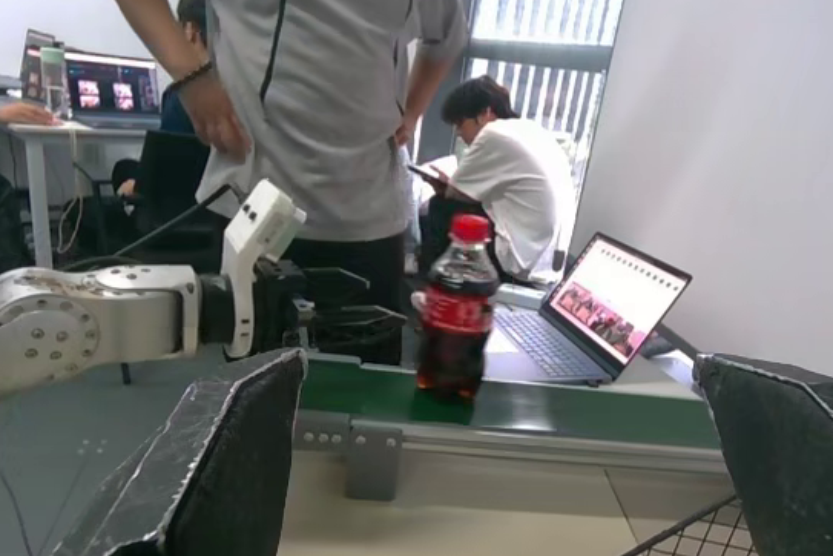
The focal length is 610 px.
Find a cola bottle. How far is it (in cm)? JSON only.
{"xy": [457, 317], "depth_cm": 50.6}
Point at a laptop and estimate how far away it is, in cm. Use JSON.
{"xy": [591, 326], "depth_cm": 125.2}
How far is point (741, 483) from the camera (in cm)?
9.1
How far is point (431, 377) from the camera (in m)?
0.534
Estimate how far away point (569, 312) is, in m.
1.318
